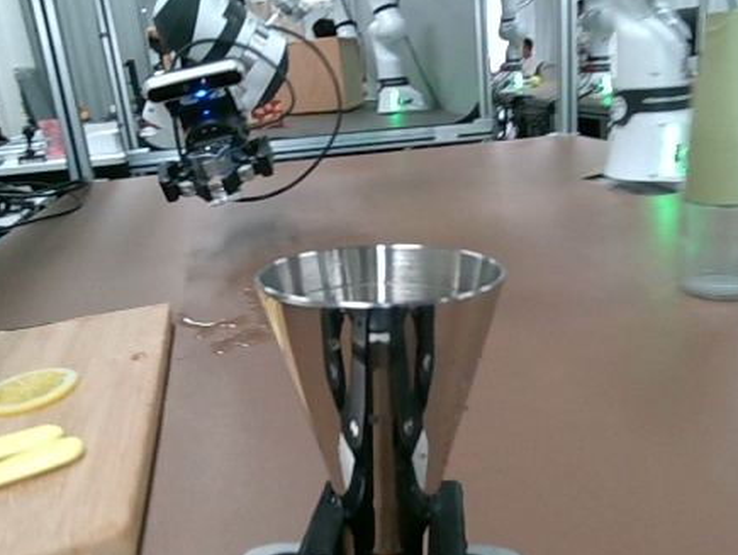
Out of the steel jigger @ (380, 348) and the surface at (24, 454), closest to the camera is the steel jigger @ (380, 348).
From the viewpoint of this photo, the surface at (328, 319) is 10.6 cm away.
The depth gap between the surface at (2, 406) and the farther surface at (82, 224) is 69.6 cm.
Behind the surface at (513, 369), at a greater camera distance, sits the surface at (262, 211), by 63.7 cm.
Measured from the camera, the surface at (58, 396) is 44.9 cm away.
Measured point to point, the steel jigger @ (380, 348) and the surface at (513, 369) are 37.2 cm apart.
The distance from the surface at (58, 396) to the surface at (328, 319) is 40.1 cm.
Taking depth into account, the surface at (262, 211) and the surface at (82, 224) are 30.4 cm apart.
